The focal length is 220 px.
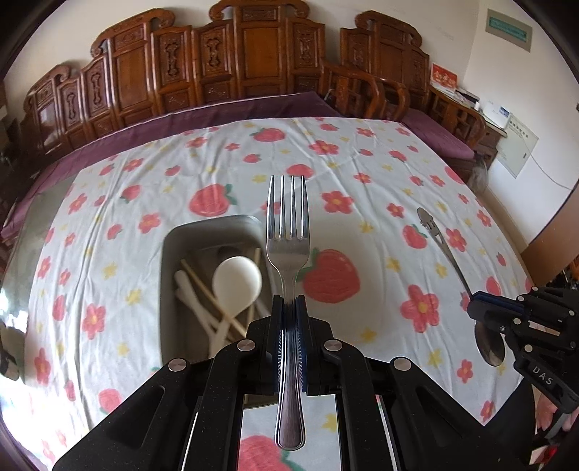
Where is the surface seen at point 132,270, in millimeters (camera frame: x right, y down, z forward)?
(-231, 35, 269)

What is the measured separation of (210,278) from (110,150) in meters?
0.949

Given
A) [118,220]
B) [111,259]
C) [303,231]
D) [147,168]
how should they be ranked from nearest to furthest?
[303,231] < [111,259] < [118,220] < [147,168]

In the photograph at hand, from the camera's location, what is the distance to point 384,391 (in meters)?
0.060

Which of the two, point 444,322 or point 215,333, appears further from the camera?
point 444,322

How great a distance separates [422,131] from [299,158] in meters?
0.826

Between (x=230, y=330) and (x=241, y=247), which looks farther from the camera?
(x=241, y=247)

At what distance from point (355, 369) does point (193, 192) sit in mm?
381

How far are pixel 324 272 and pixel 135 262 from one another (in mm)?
278

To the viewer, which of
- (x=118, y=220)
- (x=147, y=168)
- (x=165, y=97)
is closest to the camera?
(x=118, y=220)

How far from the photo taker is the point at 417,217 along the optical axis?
358 mm

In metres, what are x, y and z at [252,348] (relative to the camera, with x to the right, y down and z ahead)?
(-0.014, 0.039, 0.078)

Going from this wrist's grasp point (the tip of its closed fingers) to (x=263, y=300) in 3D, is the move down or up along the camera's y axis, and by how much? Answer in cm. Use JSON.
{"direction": "down", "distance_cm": 2.9}

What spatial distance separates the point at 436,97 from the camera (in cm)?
99.9

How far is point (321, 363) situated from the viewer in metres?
0.075

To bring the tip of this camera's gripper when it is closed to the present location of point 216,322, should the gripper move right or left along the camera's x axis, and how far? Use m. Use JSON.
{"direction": "left", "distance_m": 0.081}

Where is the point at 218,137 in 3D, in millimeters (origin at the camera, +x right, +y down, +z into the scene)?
(-174, -266, 481)

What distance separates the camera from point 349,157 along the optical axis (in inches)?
17.81

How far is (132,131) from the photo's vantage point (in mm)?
785

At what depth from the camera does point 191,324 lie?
23.5 centimetres

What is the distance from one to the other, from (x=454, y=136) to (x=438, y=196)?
1.078 m

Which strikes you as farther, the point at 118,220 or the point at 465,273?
the point at 118,220

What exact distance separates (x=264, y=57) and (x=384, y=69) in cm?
74.1

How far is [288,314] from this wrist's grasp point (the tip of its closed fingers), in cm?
1.5

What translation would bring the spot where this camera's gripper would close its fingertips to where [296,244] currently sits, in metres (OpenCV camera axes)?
(0.005, -0.036, 0.013)

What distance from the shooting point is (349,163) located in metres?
0.435

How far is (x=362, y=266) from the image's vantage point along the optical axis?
29.4 centimetres
